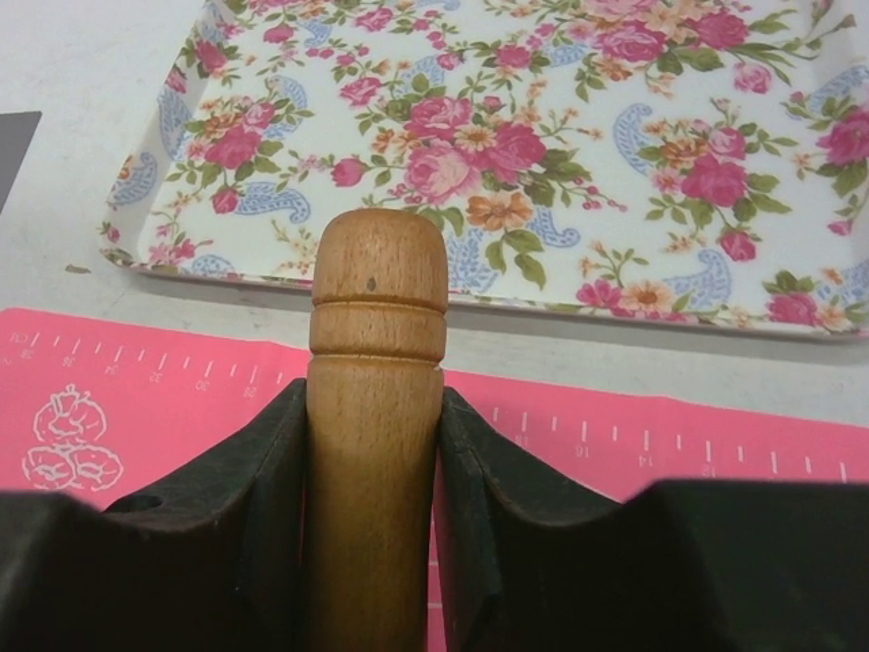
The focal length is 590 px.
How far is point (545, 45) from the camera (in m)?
0.275
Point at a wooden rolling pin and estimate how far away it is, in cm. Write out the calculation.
Pixel: (382, 264)
Opposite edges: (310, 428), (433, 435)
Size in the image = √((433 − 310)² + (435 − 428)²) = 123 px
Real size ≈ 2.5 cm
Distance = focal length × real size ÷ size in the image = 590 × 2.5 ÷ 123 = 12.0 cm
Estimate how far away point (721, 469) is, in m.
0.181
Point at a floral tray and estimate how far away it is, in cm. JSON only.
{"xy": [634, 143], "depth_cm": 24.2}
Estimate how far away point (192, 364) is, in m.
0.221
